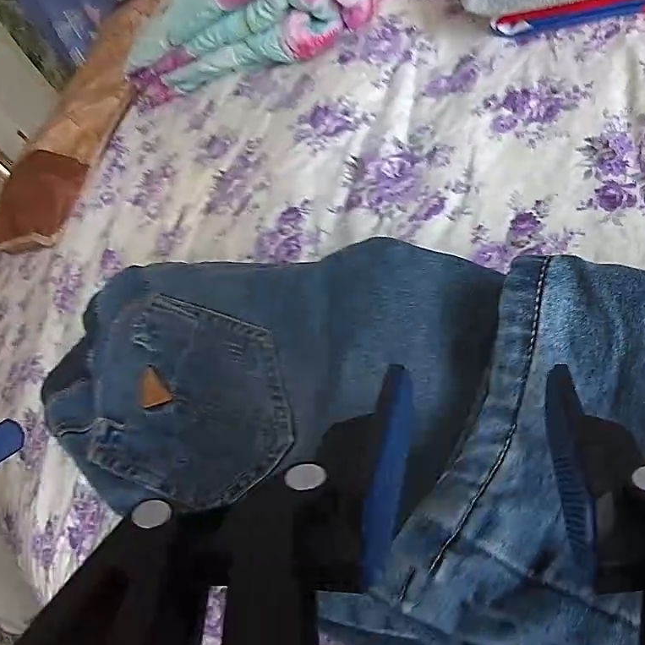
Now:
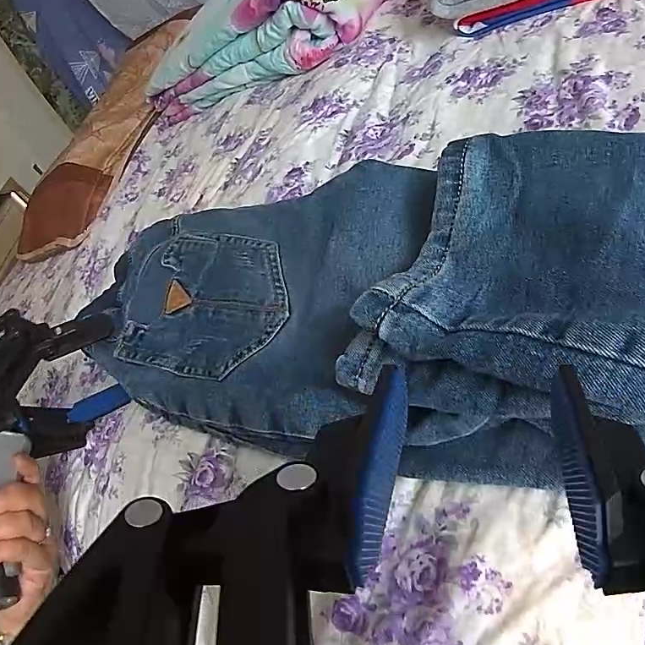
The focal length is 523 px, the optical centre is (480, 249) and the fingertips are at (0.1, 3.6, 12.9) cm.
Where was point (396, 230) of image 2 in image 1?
[430, 357]
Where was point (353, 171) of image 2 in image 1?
[369, 248]
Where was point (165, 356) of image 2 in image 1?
[147, 469]
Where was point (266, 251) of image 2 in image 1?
[259, 344]
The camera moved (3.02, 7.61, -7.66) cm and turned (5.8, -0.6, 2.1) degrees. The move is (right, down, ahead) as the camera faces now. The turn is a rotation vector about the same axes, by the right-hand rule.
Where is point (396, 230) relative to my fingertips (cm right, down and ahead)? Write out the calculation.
Same point in image 1: (430, 357)
Lens distortion: small
With the camera's turn undone = (430, 357) rotated by (-5.8, 0.6, -2.1) degrees = (439, 415)
Shift in y = 415 − 230 = 185 px
Pixels from centre = 415 − 249 = 166 px
Depth = (focal length × move down − pixels from centre × move ahead) ÷ shift = (523 × 7.61 − 166 × (-7.66)) ÷ 185 = (3980.03 − (-1271.56)) ÷ 185 = 5251.59 ÷ 185 = 28.4 cm
Right of the camera = (x − centre x) × depth ÷ focal length = (396 − 480) × 28.4 ÷ 523 = -4.6 cm
Down from the camera = (y − centre y) × depth ÷ focal length = (230 − 249) × 28.4 ÷ 523 = -1.0 cm
From the fingertips = (right, down, depth) − fingertips = (-4.6, -1.0, 28.4) − (0.1, 3.6, 12.9) = (-4.7, -4.6, 15.5) cm
Would closing now pinch that exact spot? no
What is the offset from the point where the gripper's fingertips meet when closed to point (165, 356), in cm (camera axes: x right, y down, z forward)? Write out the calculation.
Same point in image 1: (147, 469)
Lens distortion: too large to triangulate
Depth by eye ≈ 28.0 cm
Right of the camera ≈ -19.8 cm
Down from the camera ≈ 6.7 cm
From the fingertips = (right, down, depth) − fingertips = (-19.8, 6.7, 28.0) − (0.1, 3.6, 12.9) = (-19.9, 3.1, 15.1) cm
Would closing now pinch that exact spot? no
